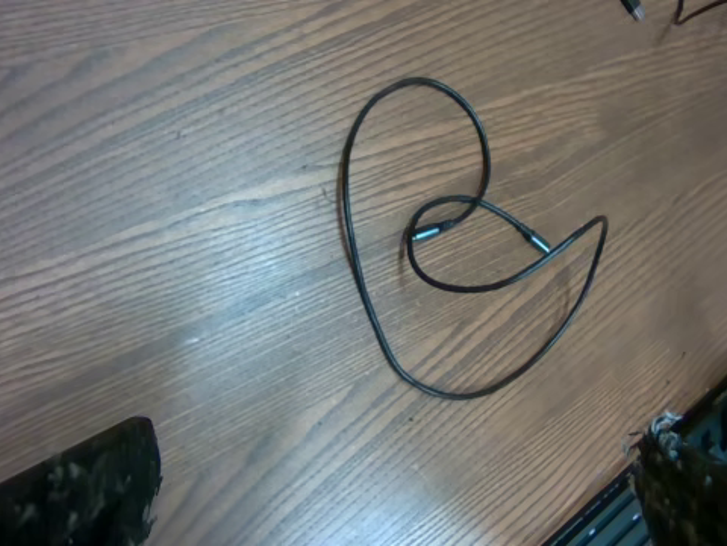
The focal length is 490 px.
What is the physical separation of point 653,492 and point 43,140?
1.220ft

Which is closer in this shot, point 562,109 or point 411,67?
point 411,67

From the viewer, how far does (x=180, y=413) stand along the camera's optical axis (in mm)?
333

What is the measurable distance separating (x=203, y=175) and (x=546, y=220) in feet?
0.983

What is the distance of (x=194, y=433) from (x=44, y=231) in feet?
0.518

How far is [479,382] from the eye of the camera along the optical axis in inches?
16.05

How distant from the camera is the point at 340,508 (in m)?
0.358

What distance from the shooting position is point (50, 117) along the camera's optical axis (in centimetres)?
33.0

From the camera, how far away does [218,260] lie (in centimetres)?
35.2

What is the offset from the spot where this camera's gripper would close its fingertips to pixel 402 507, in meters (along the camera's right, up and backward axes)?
(0.023, -0.145, -0.279)

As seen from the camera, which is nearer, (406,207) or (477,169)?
(406,207)

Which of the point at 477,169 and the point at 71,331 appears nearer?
the point at 71,331

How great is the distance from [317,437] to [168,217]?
185 mm

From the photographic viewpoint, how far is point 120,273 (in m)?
0.332

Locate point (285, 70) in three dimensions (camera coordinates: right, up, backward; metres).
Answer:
(-0.059, 0.156, -0.384)

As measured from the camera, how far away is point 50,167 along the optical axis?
326 mm

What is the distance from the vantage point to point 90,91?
1.112 feet

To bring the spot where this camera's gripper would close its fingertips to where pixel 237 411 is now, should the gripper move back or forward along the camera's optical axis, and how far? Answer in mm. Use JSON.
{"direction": "forward", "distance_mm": 249}

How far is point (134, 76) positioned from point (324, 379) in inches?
9.81

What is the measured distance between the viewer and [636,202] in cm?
49.3

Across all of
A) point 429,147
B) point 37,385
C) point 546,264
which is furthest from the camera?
point 546,264

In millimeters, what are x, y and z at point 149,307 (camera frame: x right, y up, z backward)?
(-140, -22, -334)

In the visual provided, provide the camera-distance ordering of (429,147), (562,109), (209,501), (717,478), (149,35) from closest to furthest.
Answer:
(717,478) → (209,501) → (149,35) → (429,147) → (562,109)

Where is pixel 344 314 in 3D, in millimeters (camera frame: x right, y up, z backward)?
(-14, -32, -377)

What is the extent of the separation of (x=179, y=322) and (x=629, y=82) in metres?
0.506

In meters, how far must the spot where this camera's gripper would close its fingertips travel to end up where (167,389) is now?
0.276

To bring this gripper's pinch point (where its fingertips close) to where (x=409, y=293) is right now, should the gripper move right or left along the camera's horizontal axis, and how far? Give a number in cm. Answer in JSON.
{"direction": "right", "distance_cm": 3.1}
